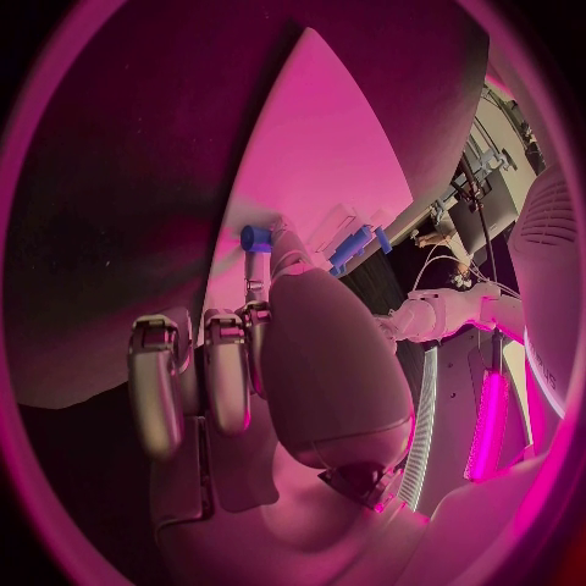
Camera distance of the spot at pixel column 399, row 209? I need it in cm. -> 26.2 centimeters
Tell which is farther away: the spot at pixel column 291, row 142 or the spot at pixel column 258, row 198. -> The spot at pixel column 258, row 198
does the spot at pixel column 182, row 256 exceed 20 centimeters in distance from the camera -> No
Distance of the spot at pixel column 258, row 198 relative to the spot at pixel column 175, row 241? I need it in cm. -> 5.3 centimeters
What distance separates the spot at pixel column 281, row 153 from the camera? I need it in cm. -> 7.0 centimeters
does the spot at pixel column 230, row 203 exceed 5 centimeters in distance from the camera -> Yes
